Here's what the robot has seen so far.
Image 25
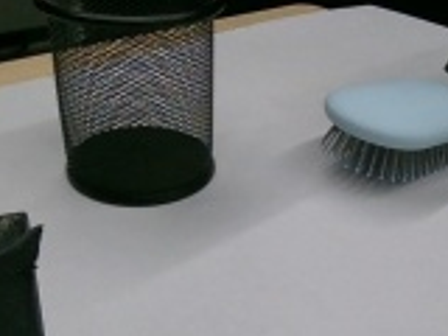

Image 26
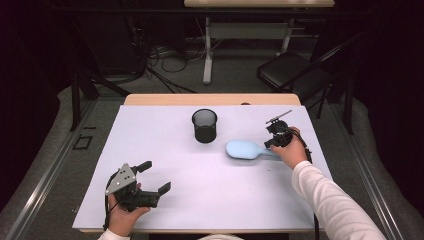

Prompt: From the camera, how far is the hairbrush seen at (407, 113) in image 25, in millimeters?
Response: 350

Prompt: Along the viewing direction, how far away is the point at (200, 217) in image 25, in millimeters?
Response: 321

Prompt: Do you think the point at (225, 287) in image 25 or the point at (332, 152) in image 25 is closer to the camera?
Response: point at (225, 287) in image 25

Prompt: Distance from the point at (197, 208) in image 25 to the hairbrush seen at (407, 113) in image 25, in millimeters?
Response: 134

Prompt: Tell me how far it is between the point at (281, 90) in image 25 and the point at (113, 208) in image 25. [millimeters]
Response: 195

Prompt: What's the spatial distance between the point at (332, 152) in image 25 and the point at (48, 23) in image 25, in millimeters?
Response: 181

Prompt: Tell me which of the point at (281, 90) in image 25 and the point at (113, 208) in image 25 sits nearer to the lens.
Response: point at (113, 208) in image 25

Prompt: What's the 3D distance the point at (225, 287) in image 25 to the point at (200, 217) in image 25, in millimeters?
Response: 57

